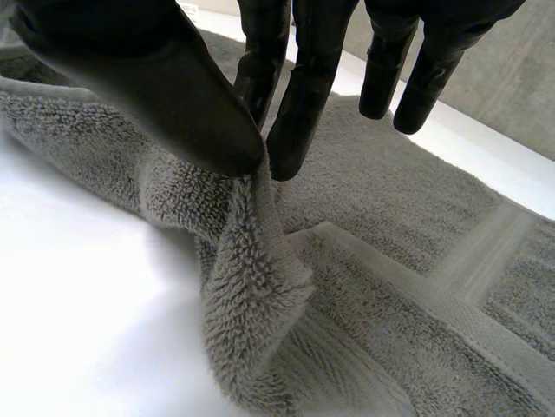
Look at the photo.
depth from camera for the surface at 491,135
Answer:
approximately 58.4 cm
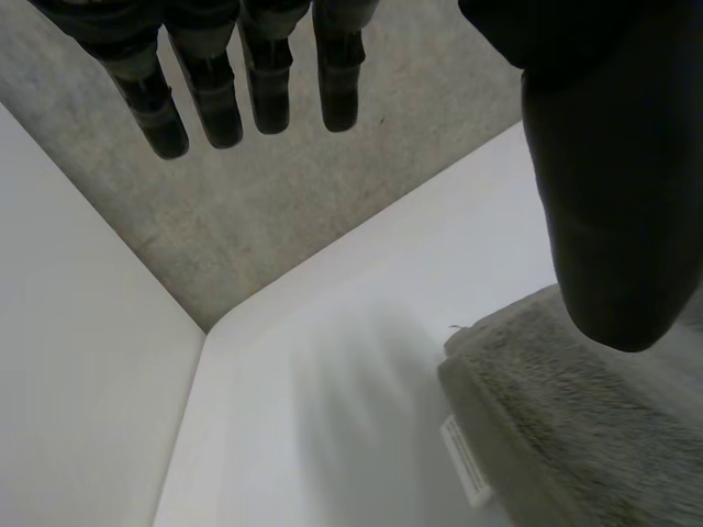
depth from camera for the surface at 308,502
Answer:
approximately 24.0 cm
